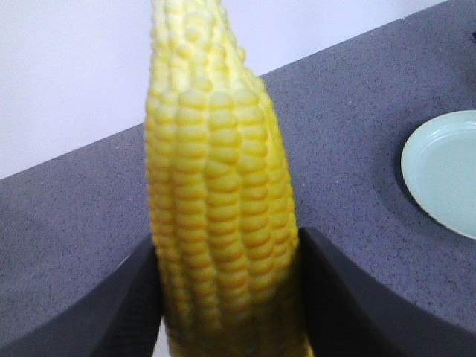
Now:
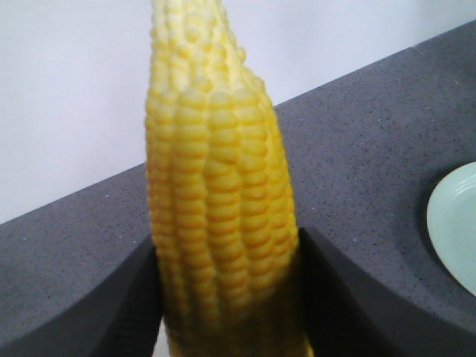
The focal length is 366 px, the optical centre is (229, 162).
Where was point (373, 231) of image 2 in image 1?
[354, 174]
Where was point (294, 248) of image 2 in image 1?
on the gripper
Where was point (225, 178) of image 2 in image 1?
moved
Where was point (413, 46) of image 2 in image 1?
[403, 18]
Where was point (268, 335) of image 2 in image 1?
moved
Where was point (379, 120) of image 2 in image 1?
[367, 81]
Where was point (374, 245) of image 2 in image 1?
[354, 185]
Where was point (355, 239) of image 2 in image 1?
[337, 181]
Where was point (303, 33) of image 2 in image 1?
out of view
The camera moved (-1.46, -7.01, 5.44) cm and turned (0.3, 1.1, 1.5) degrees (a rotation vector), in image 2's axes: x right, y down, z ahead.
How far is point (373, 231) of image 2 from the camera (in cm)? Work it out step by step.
Match in image 1: (354, 174)
Lens distortion: small
With the camera's turn undone = (354, 174) rotated by (-0.3, -1.1, -1.5) degrees = (347, 173)
Disparity in y = 173 - 231 = -58 px
Pixels from centre = 173 - 162 = 11 px
Depth = (focal length * move down - pixels from centre * move ahead) / disparity = (366 * (-7.01) - 11 * 5.44) / (-58) = (-2565.66 - 59.84) / (-58) = -2625.5 / (-58) = 45.3 cm
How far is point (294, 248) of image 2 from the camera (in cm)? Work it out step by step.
Match in image 1: it moves with the camera, so can't triangulate
Depth by eye: about 10.5 cm
